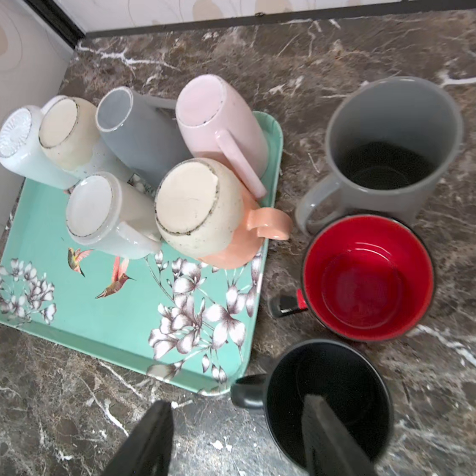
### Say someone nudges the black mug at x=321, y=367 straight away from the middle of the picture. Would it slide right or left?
right

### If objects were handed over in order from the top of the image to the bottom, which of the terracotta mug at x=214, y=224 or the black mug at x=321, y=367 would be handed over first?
the terracotta mug

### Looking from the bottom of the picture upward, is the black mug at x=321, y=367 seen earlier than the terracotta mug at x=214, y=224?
yes

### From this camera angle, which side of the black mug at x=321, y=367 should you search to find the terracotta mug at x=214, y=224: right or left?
left

